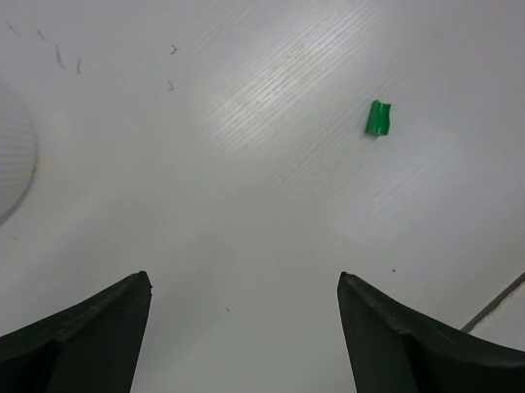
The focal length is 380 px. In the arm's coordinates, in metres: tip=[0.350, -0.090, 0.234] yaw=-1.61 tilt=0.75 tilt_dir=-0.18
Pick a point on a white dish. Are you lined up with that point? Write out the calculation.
White dish: pixel (17, 147)
Spot straight below the gripper: (220, 223)
Gap right in the image ~ -0.150 m
Gap up in the image ~ 0.065 m
Image right, in the arm's axes = (cos(yaw), sin(yaw)) = (cos(-1.61), sin(-1.61)) = (-0.039, -0.999)
Image up, in the arm's axes = (-sin(yaw), cos(yaw)) = (0.999, -0.039)
Move = gap right * image right + gap up * image up = -0.150 * (-0.039, -0.999) + 0.065 * (0.999, -0.039) = (0.071, 0.147) m
Target = tip + move = (0.350, -0.090) + (0.071, 0.147) = (0.421, 0.057) m
Distance to move = sqrt(0.071**2 + 0.147**2) = 0.163 m
Lined up (within 0.02 m)? 0.163 >= 0.02, so no
